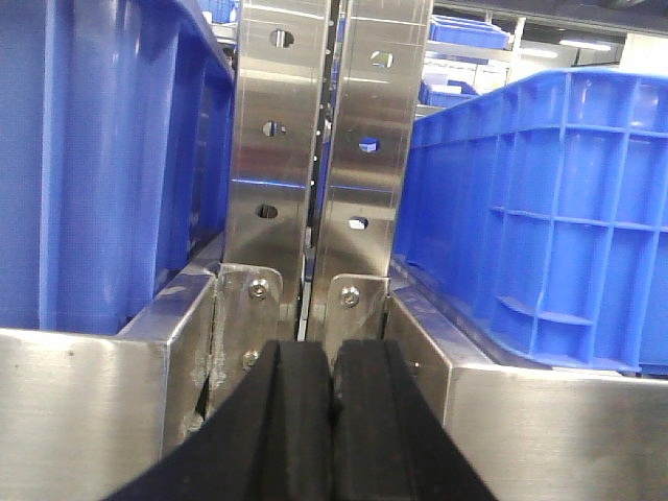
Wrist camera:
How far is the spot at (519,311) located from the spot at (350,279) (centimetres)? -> around 10.4 cm
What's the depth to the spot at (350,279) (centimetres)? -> around 33.6 cm
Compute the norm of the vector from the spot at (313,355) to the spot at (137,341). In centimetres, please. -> around 12.1 cm
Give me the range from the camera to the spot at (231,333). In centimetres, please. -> around 32.1 cm
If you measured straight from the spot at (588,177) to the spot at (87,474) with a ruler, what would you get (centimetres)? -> around 26.7 cm
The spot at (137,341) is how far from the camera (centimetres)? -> around 19.8 cm
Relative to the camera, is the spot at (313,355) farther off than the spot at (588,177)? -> no
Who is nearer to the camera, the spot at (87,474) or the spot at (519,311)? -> the spot at (87,474)
